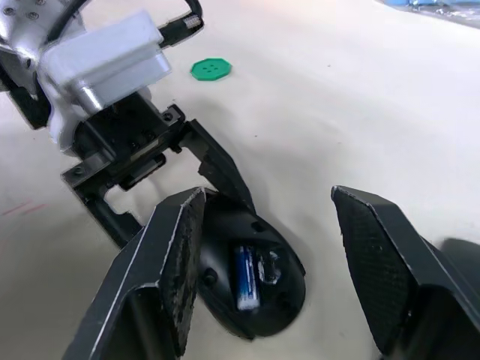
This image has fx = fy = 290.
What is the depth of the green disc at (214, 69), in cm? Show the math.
True span ≈ 4.7 cm
Opposite edges: (191, 69), (230, 69)
Span in the image = 230 - 191 = 39 px
Distance = focal length × true span / span in the image = 290 × 4.7 / 39 = 34.9 cm
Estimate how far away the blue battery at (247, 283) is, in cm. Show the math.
True span ≈ 3.4 cm
Opposite edges: (246, 246), (248, 309)
Span in the image = √((248 - 246)² + (309 - 246)²) = 63 px
Distance = focal length × true span / span in the image = 290 × 3.4 / 63 = 15.7 cm
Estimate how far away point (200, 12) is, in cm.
15.0
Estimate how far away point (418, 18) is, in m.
0.45
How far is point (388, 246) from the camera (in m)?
0.06
